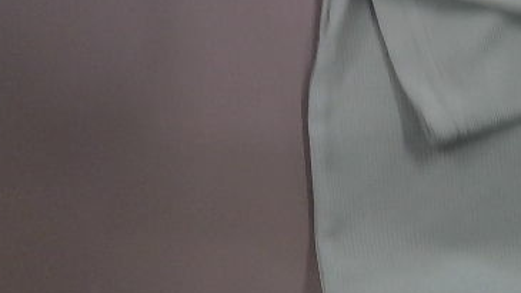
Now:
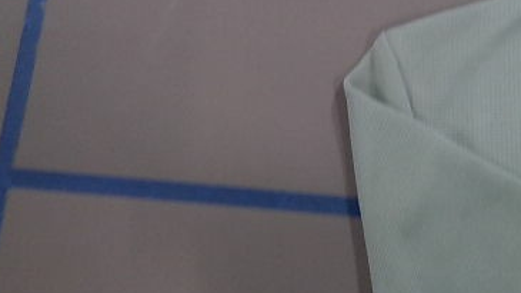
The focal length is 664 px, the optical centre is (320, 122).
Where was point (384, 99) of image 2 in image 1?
out of view
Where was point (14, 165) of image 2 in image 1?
out of view
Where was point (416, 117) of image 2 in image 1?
out of view
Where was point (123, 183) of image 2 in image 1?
out of view
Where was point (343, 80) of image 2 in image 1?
out of view
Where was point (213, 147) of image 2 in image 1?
out of view
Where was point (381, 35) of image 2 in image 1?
out of view
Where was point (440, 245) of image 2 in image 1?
out of view
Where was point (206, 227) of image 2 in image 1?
out of view
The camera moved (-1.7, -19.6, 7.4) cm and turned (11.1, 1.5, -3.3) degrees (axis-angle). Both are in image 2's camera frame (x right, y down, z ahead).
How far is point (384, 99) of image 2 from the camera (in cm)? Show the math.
In image 1: out of view, so can't triangulate
Estimated depth ≈ 35.4 cm
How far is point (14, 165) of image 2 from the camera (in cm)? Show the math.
In image 1: out of view, so can't triangulate
Estimated depth ≈ 33.6 cm
